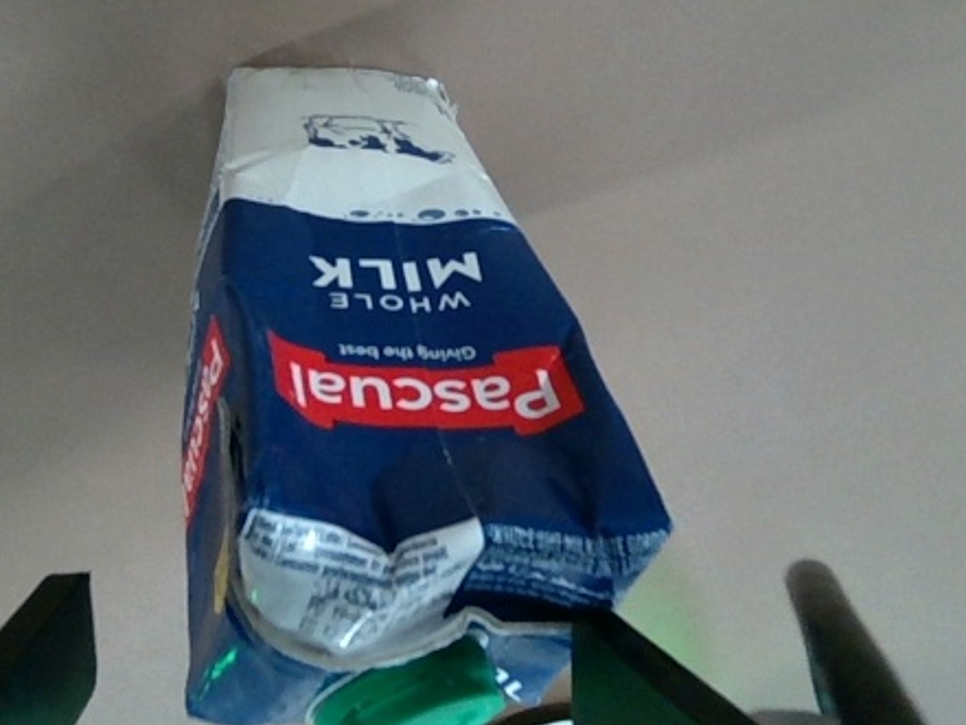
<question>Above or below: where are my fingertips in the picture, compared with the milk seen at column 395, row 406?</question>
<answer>The fingertips appear below the milk seen at column 395, row 406 in the picture.</answer>
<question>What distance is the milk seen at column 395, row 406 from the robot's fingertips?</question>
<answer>The milk seen at column 395, row 406 is 1.7 inches away.</answer>
